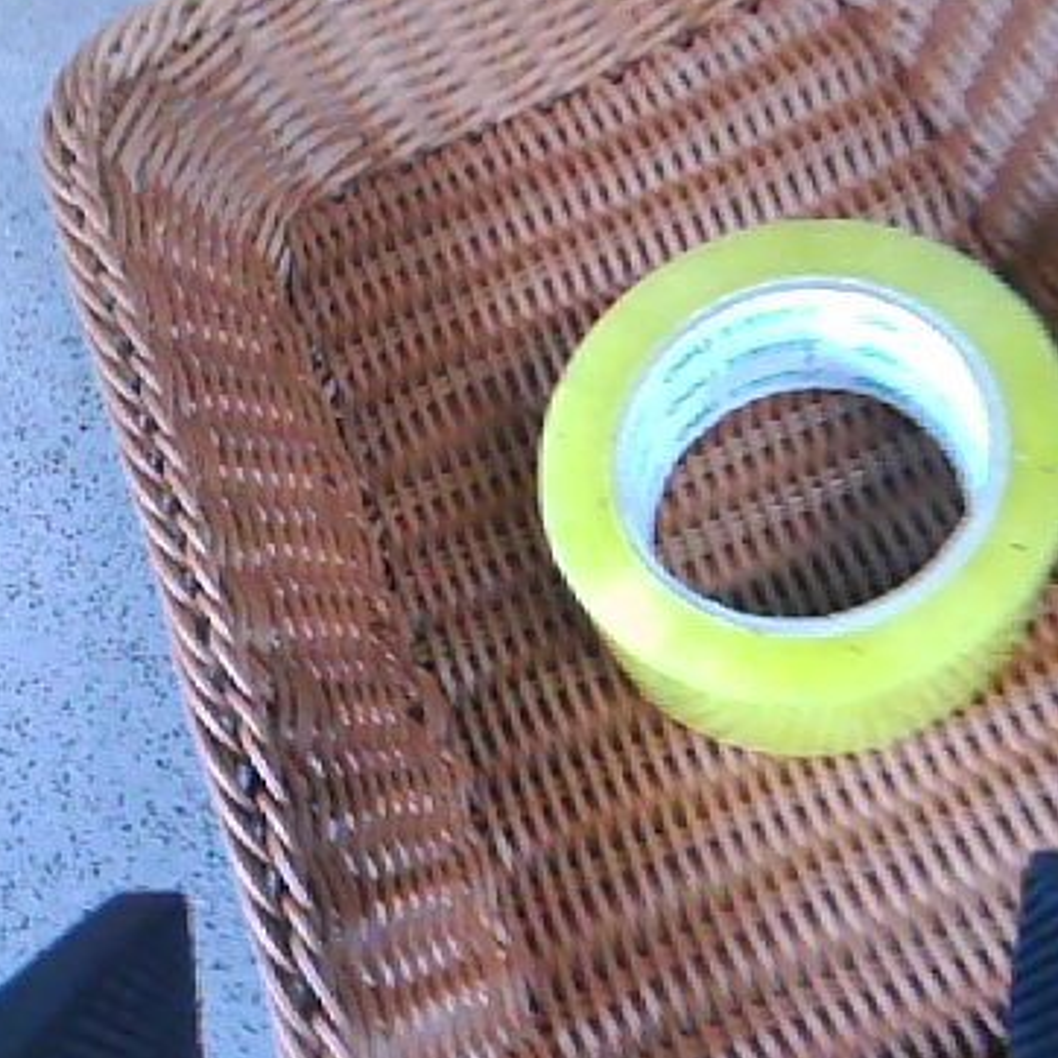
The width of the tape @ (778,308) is 11.0 cm.
